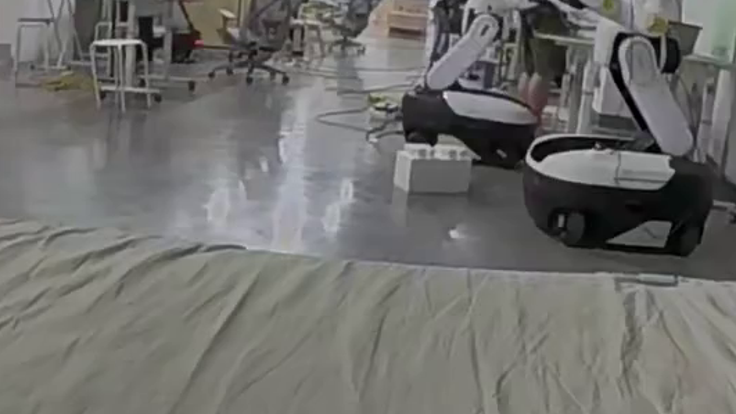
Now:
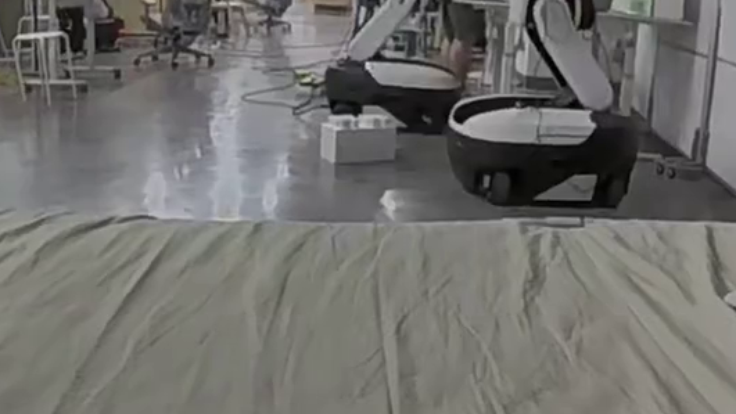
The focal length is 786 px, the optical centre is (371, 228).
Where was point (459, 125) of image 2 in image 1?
[536, 162]
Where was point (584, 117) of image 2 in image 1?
[663, 162]
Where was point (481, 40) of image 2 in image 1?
[559, 76]
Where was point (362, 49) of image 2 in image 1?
[440, 78]
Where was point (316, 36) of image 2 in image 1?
[389, 60]
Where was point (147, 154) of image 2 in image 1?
[215, 168]
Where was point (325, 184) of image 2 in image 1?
[396, 213]
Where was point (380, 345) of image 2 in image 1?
[481, 406]
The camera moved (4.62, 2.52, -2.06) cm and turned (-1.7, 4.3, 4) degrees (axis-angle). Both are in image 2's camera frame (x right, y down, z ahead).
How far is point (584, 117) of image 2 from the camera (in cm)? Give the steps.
In image 1: (663, 162)
Lens distortion: too large to triangulate
Estimated depth ≈ 283.8 cm
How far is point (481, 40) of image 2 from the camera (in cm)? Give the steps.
In image 1: (559, 76)
Lens distortion: small
Without the rotation = (559, 76) rotated by (1.7, -4.3, -4) degrees = (487, 43)
Parallax in x = 487 - 481 = 6 px, too small to triangulate
Estimated depth ≈ 467.8 cm
